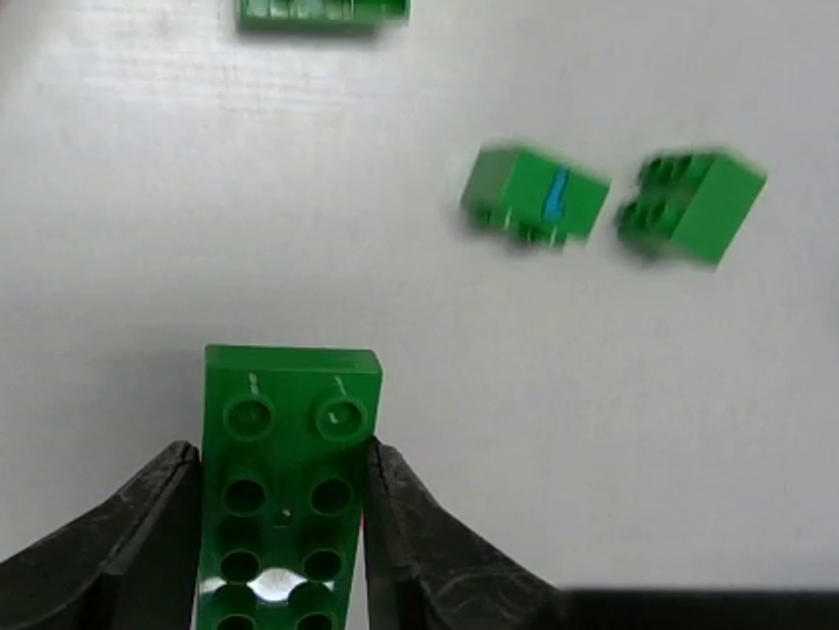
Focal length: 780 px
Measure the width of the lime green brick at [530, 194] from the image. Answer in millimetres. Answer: ~25 mm
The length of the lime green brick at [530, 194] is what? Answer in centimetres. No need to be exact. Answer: ~4 cm
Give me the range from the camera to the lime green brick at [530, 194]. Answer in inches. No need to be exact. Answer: ~9 in
